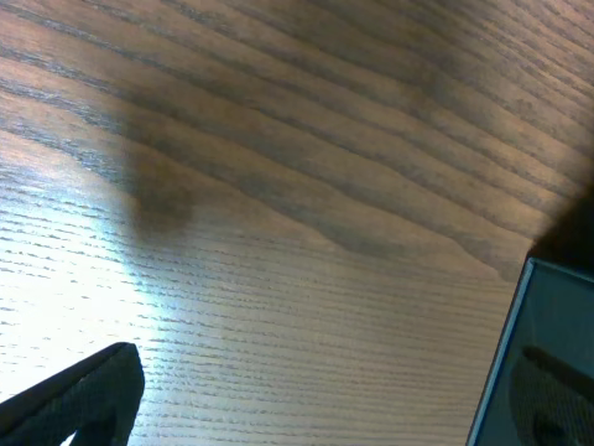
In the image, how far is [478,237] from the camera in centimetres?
17.9

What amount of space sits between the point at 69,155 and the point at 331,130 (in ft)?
0.290

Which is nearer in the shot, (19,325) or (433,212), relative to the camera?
(19,325)

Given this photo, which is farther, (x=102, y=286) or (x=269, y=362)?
(x=269, y=362)

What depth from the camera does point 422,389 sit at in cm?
19.1

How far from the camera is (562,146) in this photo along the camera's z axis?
0.180m

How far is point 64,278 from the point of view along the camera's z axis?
5.51 inches

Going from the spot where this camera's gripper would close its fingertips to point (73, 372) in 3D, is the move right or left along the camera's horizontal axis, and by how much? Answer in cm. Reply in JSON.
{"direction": "left", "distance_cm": 4.8}

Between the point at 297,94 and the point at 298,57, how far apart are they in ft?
0.042

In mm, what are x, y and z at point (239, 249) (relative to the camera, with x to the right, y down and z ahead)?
(-21, 10, 153)

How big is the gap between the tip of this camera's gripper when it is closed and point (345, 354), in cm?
8.5

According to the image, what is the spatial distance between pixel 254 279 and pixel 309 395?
0.061 meters

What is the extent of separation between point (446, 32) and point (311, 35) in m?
0.056

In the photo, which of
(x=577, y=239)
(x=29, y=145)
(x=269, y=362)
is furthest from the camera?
(x=577, y=239)

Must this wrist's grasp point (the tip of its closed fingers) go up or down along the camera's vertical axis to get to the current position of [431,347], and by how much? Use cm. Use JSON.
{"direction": "down", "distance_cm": 2.5}

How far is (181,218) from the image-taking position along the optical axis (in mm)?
145

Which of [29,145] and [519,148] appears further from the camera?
[519,148]

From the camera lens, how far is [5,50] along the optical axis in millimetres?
122

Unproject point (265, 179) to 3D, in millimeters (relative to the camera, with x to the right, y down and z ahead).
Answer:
(-11, -16, 149)

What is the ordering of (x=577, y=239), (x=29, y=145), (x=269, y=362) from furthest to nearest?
(x=577, y=239)
(x=269, y=362)
(x=29, y=145)

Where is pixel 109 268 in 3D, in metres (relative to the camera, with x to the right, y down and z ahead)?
(-0.065, 0.016, 0.143)

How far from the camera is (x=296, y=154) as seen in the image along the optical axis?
0.492 ft

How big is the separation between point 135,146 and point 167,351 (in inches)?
2.99

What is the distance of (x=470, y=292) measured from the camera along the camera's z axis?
18.5 centimetres

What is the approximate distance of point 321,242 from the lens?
0.161 m

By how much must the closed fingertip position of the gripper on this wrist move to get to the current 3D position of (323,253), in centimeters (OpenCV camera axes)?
(0.6, -2.2, 6.7)
